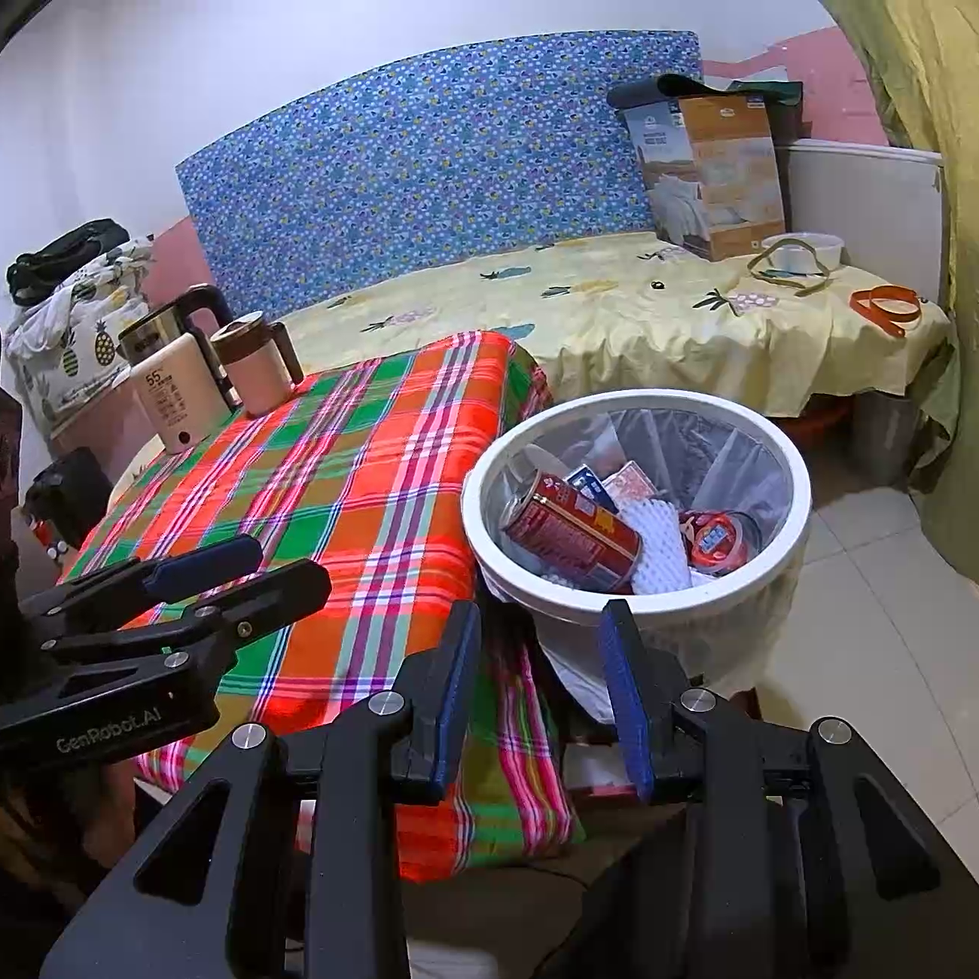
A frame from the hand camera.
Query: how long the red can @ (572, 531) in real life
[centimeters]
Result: 8.9 cm
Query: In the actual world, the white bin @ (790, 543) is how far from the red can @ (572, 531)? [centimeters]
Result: 13.1 cm
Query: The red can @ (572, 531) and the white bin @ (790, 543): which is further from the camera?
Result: the red can
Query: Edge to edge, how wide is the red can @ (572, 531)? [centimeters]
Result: 5.3 cm
